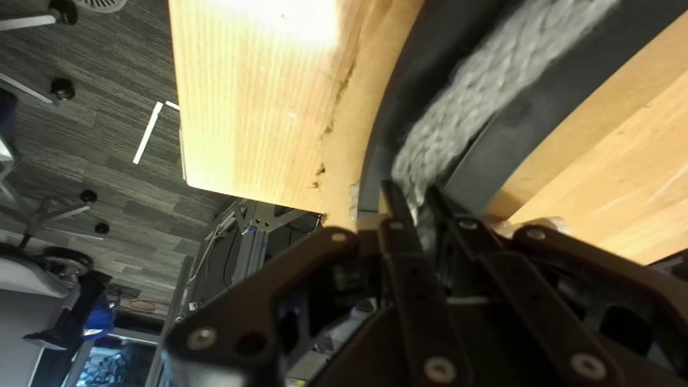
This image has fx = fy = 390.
- For this image, determine the depth of the point at (x=36, y=251). Answer in inches. Roughly is fine. Number only.
= 105
- What's the z-distance of the point at (x=138, y=64) from the camera? Answer in inches. Roughly is fine. Number only.
= 55
- In this picture, how far from the camera is the point at (x=599, y=324)? Answer in inches. Roughly is fine. Number only.
= 4
- Which lies at the greater depth: the point at (x=86, y=112) or the point at (x=235, y=169)?
= point at (x=86, y=112)
- Camera-to-point at (x=331, y=62) range? Answer in inches. Roughly is fine. Number only.
= 9
